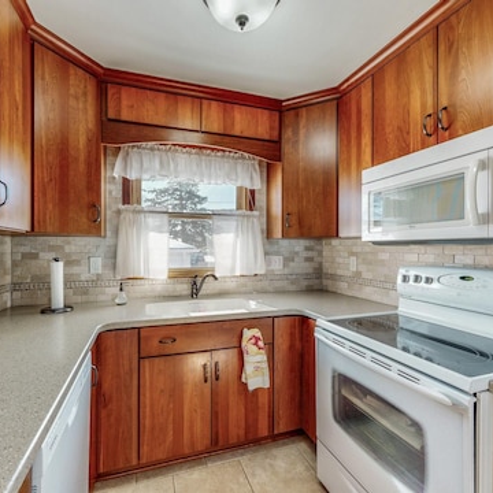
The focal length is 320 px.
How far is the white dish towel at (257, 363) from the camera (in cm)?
187.4
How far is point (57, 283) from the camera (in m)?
1.886
